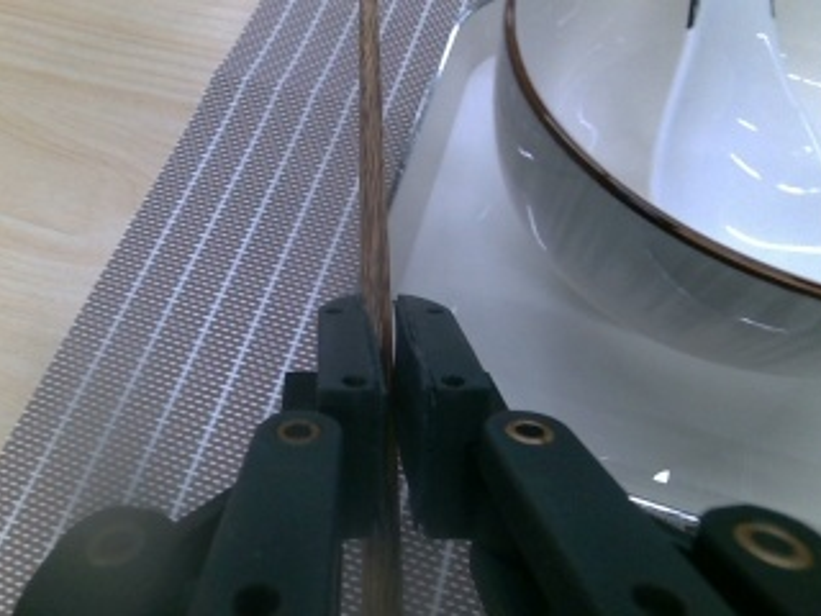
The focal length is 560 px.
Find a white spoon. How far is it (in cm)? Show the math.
Position in the image: (740, 170)
Opposite edges: (652, 183), (809, 126)
Span in the image = √((809 − 652)² + (183 − 126)²) = 167 px
Actual span ≈ 3.7 cm
Distance from the camera = focal length × actual span ÷ span in the image = 560 × 3.7 ÷ 167 = 12.4 cm
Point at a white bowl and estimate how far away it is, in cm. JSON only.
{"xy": [755, 311], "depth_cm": 8.3}
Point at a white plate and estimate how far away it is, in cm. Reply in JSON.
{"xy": [709, 435], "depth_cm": 13.1}
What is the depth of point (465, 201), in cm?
16.4
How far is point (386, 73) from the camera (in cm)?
19.2
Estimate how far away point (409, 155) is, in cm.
17.3
